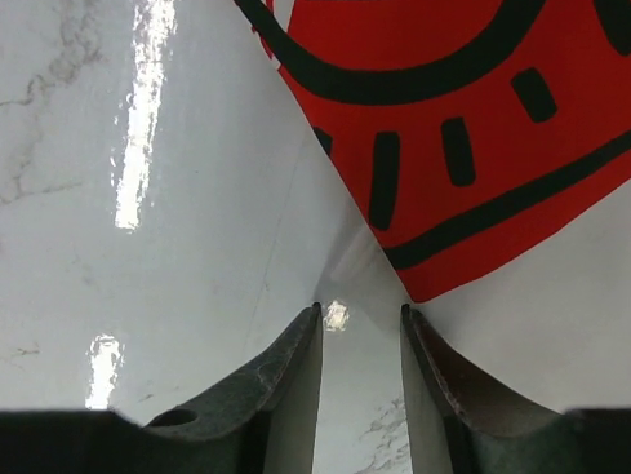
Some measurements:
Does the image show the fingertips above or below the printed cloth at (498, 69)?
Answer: below
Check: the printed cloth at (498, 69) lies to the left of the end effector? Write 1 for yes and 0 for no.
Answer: 0
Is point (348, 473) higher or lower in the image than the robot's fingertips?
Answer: lower
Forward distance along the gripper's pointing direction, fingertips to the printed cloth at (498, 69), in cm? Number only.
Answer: 2.1
